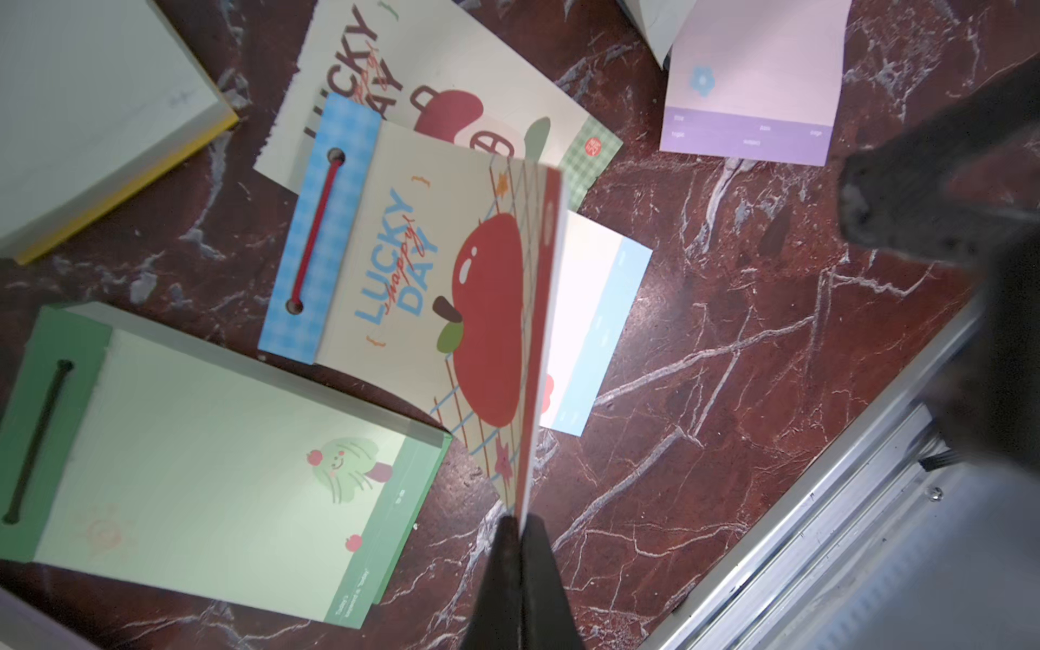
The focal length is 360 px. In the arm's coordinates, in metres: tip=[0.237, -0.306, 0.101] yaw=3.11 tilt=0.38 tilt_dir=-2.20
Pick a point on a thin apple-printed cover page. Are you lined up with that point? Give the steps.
Thin apple-printed cover page: pixel (409, 57)
Where the gripper would land: (479, 404)
Gap right in the image ~ -0.026 m
Gap up in the image ~ 0.140 m
Image right, in the arm's axes = (cos(yaw), sin(yaw)) = (cos(3.11), sin(3.11)) = (-1.000, 0.032)
Image up, in the arm's axes = (-sin(yaw), cos(yaw)) = (-0.032, -1.000)
Move = gap right * image right + gap up * image up = -0.026 * (-1.000, 0.032) + 0.140 * (-0.032, -1.000) = (0.022, -0.141) m
Goal = tip + move = (0.237, -0.306) + (0.022, -0.141) = (0.259, -0.447) m
Length of the move = sqrt(0.022**2 + (-0.141)**2) = 0.143 m
Lined up (within 0.02 m)? 0.143 >= 0.02, so no
